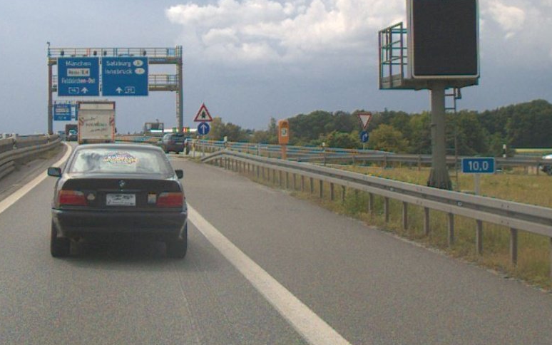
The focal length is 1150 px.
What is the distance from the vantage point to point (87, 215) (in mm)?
12540

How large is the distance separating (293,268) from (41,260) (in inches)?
117

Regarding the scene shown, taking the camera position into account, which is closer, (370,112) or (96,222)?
(96,222)

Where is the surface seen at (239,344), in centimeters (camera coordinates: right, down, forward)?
(-27, 120, 850)

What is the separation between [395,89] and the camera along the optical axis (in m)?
25.9

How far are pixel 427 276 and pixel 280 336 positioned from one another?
4.53 metres

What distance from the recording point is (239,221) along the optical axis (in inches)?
801

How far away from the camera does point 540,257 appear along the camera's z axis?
1466 centimetres

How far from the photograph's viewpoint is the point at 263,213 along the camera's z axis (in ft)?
72.5

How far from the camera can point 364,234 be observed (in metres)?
18.4

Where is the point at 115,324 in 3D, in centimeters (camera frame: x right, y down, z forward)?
(-127, 115, 909)

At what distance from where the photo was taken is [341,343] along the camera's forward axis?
28.3 ft

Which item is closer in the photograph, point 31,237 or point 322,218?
point 31,237

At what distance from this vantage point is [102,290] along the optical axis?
11.0 meters

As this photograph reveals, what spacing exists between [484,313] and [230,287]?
2487 mm

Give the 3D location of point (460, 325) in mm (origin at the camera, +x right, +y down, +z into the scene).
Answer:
(1472, 1172, 9626)

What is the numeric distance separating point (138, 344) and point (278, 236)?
916cm

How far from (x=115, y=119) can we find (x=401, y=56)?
43.4 metres

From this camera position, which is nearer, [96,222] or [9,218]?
[96,222]

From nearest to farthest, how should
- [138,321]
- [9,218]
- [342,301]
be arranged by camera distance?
[138,321] → [342,301] → [9,218]

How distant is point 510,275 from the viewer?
45.0ft

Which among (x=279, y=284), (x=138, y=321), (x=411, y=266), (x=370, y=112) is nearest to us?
(x=138, y=321)

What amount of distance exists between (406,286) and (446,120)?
45.2 ft
